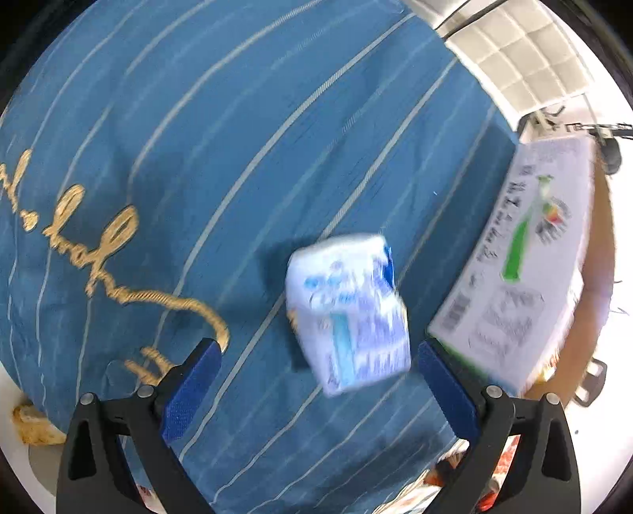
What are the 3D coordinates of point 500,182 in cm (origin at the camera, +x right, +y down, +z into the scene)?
(18.4, -8.7, 18.2)

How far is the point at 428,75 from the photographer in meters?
0.140

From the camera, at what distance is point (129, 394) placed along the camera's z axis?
0.132 m

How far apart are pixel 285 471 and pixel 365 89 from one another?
0.338 meters

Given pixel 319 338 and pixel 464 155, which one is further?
pixel 464 155

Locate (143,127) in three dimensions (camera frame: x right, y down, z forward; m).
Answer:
(-0.108, -0.087, 0.101)

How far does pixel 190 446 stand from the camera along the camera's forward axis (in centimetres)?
15.1

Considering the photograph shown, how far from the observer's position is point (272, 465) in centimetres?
17.5

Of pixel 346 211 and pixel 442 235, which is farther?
pixel 442 235

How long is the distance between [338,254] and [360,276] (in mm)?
17

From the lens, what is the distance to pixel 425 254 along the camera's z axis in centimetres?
16.9

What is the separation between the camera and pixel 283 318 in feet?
0.495

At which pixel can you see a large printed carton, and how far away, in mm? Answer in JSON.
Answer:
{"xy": [527, 254], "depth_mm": 134}

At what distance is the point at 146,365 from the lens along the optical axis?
13.3 centimetres

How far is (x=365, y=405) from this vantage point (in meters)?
0.183

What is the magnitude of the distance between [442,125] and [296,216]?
0.143 m

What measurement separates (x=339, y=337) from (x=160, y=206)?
0.130 metres

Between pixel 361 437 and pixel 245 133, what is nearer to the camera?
pixel 245 133
